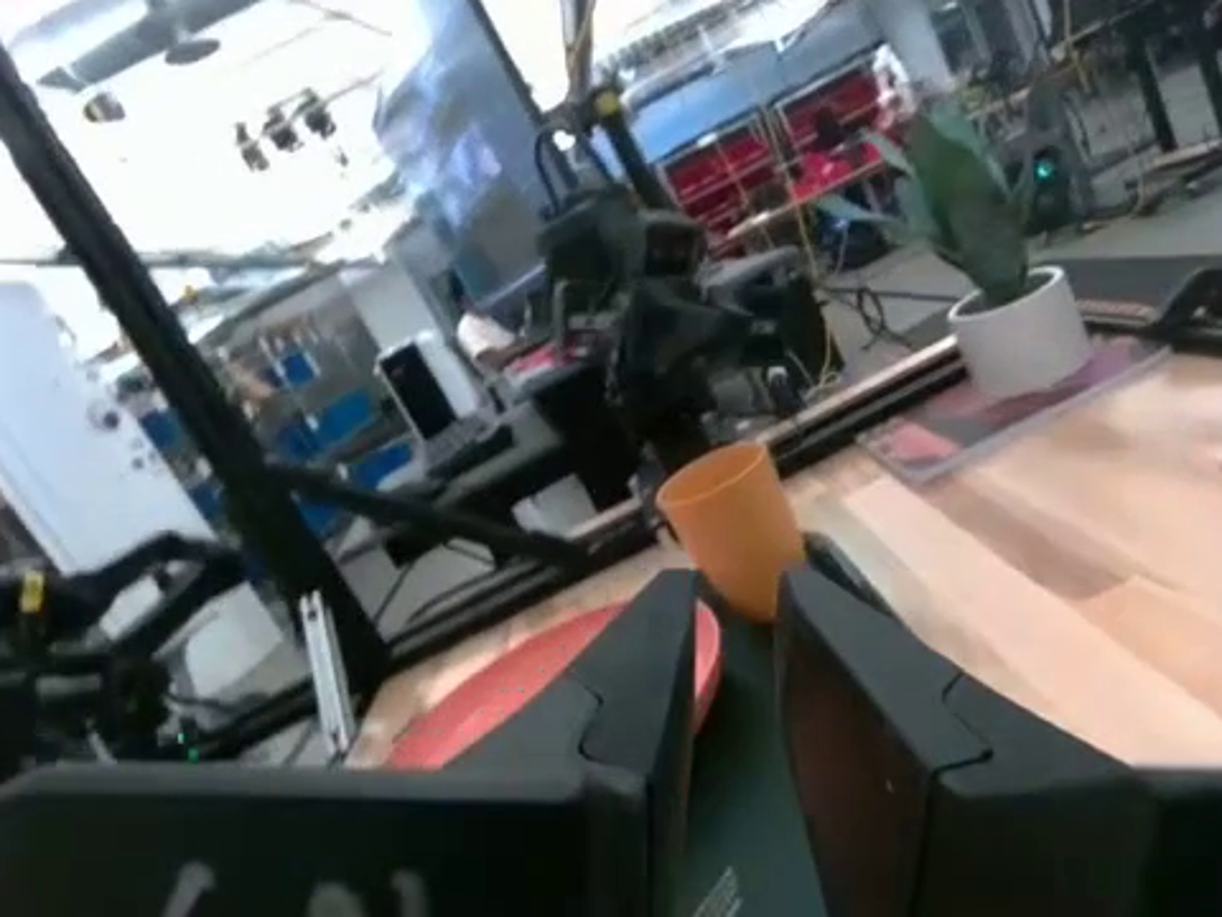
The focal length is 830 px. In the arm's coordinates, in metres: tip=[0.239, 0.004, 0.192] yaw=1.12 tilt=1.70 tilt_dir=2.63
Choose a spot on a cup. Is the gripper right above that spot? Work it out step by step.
Cup: at (724, 500)
Spot straight below the gripper: below the image
Error right in the image ≈ -0.018 m
Error up in the image ≈ 0.402 m
Image right, in the arm's axes = (cos(yaw), sin(yaw)) = (cos(1.12), sin(1.12)) = (0.436, 0.900)
Image up, in the arm's axes = (-sin(yaw), cos(yaw)) = (-0.900, 0.436)
Move = error right × image right + error up × image up = -0.018 × (0.436, 0.900) + 0.402 × (-0.900, 0.436) = (-0.370, 0.159) m
Target = tip + move = (0.239, 0.004) + (-0.370, 0.159) = (-0.131, 0.163) m
Distance to move = √((-0.370)² + 0.159²) = 0.403 m
Lined up (within 0.02 m)? 0.403 ≥ 0.02, so no
